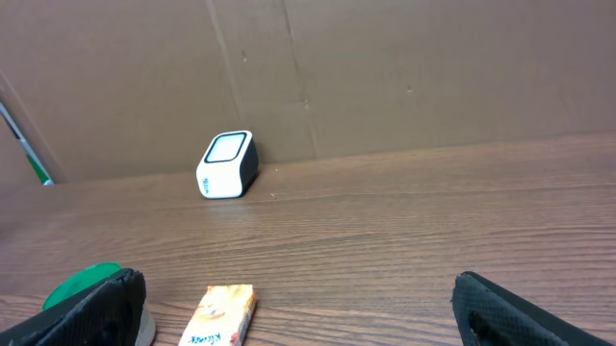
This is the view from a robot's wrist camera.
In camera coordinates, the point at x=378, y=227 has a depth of 42 centimetres.
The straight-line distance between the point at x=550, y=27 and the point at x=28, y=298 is 86 centimetres.
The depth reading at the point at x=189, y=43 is 62 centimetres.
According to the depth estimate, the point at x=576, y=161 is 46 centimetres from the camera.
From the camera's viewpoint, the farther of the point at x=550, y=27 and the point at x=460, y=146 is the point at x=460, y=146.
